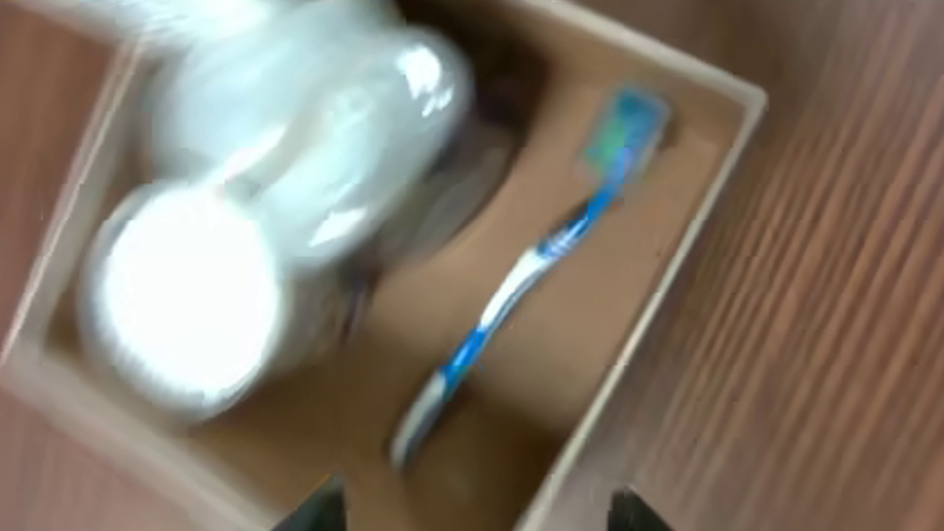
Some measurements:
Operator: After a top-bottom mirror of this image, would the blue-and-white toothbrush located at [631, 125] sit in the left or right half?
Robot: right
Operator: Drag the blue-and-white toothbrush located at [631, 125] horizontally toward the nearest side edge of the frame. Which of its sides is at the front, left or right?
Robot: right
